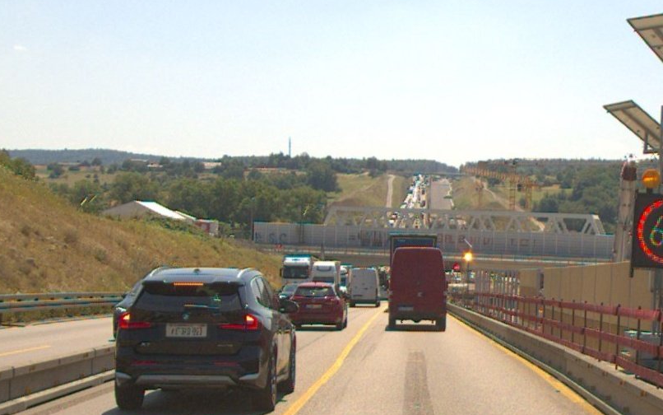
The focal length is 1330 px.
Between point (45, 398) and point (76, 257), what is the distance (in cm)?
6473

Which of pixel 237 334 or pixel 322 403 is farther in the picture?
pixel 322 403

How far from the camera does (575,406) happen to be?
53.8ft

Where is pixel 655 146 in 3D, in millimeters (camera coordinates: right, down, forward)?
(6701, -1206, 27188)

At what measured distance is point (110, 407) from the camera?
15.9 meters

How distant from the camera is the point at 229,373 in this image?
14.4 m

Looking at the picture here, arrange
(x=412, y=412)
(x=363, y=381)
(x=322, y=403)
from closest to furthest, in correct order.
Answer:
1. (x=412, y=412)
2. (x=322, y=403)
3. (x=363, y=381)

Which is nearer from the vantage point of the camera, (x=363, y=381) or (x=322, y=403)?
(x=322, y=403)

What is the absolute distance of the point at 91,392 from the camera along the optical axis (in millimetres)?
17999

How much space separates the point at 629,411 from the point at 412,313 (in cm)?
2879

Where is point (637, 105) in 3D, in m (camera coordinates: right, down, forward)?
(6.01, -1.92, 25.84)

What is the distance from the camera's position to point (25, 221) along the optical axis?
257ft

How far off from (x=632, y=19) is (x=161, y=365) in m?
14.7

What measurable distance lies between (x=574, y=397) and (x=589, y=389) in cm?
28

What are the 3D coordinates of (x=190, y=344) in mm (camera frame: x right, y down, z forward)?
(-1521, 1418, 14499)

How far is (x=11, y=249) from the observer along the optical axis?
67488 mm

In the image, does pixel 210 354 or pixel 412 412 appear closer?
pixel 210 354

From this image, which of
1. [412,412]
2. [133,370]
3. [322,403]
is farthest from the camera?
[322,403]

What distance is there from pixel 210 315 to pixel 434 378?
7.23 meters

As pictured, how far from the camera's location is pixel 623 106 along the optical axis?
26.3 meters

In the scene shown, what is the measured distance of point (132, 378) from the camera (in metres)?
14.4

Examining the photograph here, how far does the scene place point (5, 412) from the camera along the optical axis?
48.1ft

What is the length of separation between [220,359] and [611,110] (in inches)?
576
